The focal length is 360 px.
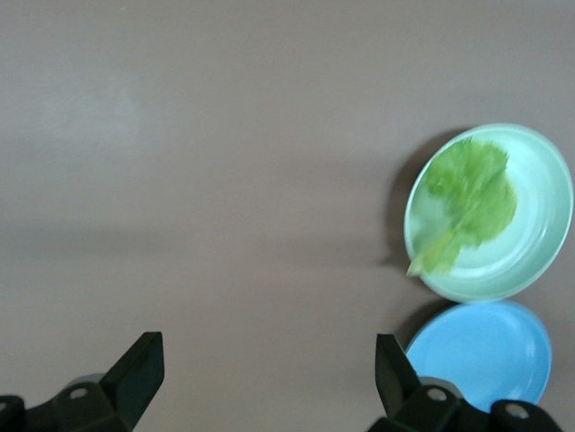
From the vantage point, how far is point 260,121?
1.220 feet

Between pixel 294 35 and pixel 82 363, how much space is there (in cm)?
42.3

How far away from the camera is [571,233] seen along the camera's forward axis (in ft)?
1.416

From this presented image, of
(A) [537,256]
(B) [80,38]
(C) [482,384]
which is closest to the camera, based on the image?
(B) [80,38]

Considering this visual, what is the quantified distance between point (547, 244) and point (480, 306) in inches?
4.08

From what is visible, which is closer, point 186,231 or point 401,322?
point 186,231

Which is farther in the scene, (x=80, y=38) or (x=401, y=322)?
(x=401, y=322)

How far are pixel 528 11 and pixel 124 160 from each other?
1.473 feet

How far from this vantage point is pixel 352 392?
446mm

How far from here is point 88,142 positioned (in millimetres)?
360

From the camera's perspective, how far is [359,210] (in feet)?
1.315

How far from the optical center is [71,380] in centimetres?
40.7

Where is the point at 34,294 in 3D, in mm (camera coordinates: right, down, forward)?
(-270, 85, 385)

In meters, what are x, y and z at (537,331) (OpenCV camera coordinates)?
(0.305, 0.141, 0.431)

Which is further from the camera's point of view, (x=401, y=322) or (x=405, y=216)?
(x=401, y=322)

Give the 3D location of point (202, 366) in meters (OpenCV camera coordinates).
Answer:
(-0.100, 0.176, 0.419)

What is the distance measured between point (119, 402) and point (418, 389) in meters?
0.094

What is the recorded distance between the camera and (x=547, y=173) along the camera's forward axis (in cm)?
39.4

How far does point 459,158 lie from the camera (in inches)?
14.75

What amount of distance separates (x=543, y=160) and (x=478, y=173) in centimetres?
7.6

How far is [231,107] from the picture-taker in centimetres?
36.7

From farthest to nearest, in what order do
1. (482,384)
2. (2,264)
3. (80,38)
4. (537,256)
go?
(482,384) → (537,256) → (2,264) → (80,38)

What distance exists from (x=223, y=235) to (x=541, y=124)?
1.237 ft
